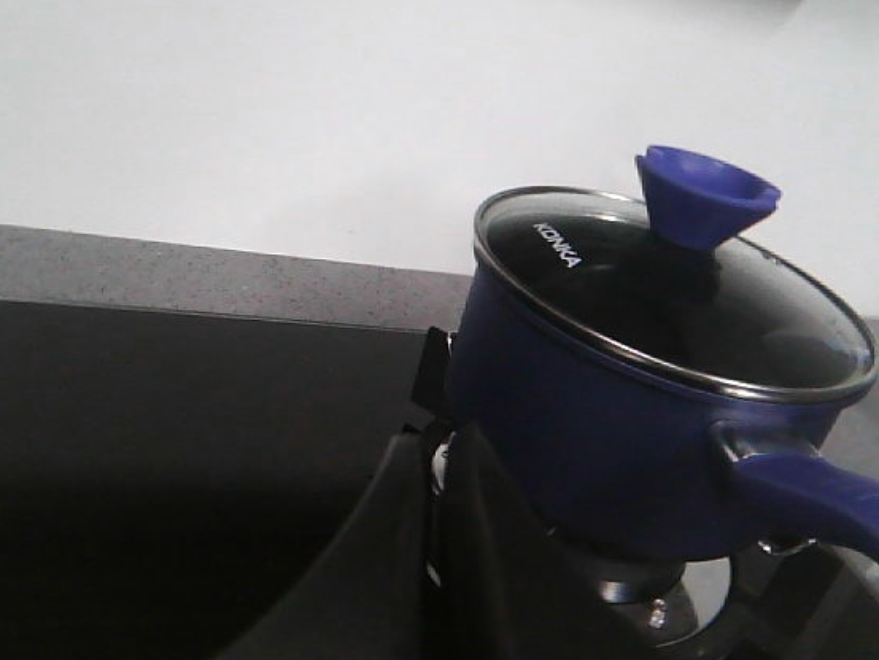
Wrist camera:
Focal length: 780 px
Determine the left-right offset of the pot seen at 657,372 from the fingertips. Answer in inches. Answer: Right 2.9 inches
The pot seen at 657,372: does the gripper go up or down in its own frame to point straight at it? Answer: Down
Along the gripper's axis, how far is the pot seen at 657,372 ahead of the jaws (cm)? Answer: 13.2 centimetres
